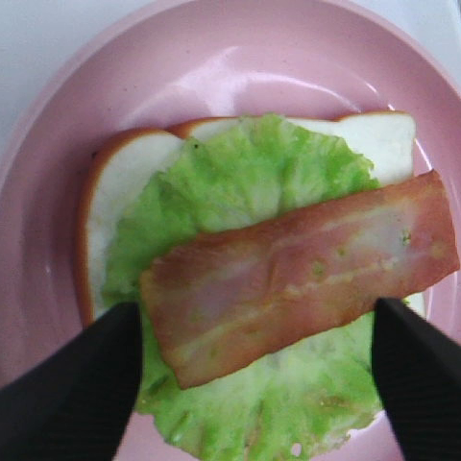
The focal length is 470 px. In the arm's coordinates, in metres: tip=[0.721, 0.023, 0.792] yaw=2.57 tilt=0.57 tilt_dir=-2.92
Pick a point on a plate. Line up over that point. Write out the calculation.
Plate: at (179, 61)
Going straight down, the gripper lands at: (220, 316)
Offset right in the picture ≈ -0.006 m
Offset up in the picture ≈ 0.084 m
Picture right, in the arm's axes = (cos(yaw), sin(yaw)) = (cos(2.57), sin(2.57)) = (-0.841, 0.541)
Picture up, in the arm's axes = (-sin(yaw), cos(yaw)) = (-0.541, -0.841)
Move = offset right × picture right + offset up × picture up = -0.006 × (-0.841, 0.541) + 0.084 × (-0.541, -0.841) = (-0.040, -0.074) m
Goal = tip + move = (0.721, 0.023) + (-0.040, -0.074) = (0.681, -0.051) m
Distance to move = √((-0.040)² + (-0.074)²) = 0.084 m
Lined up already (within 0.02 m)? 0.084 ≥ 0.02, so no
